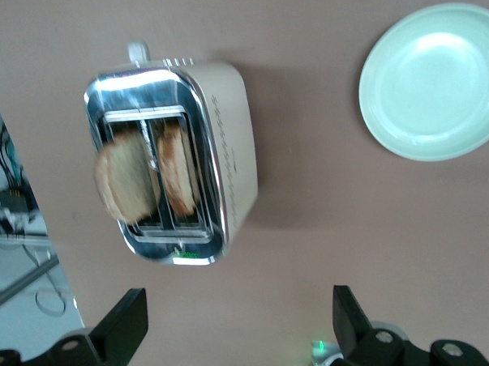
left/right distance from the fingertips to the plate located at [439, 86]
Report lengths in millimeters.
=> Maybe 252mm to the right.
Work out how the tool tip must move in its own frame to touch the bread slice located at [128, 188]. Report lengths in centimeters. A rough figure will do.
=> Move 14cm to the left, 3cm up and 20cm forward.
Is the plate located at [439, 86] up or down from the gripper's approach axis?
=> For pointing at the plate located at [439, 86], the required vertical shift in the gripper's own frame is up.
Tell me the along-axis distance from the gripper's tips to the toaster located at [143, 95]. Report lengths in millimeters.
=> 182mm along the approach axis.
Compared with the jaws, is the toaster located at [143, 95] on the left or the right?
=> The answer is left.
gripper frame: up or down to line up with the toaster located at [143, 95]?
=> In the gripper's frame, the vertical direction toward the toaster located at [143, 95] is up.
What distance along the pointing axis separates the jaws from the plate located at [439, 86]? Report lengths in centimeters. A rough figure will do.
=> I'd say 28cm.
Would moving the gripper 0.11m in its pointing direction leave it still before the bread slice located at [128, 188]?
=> yep
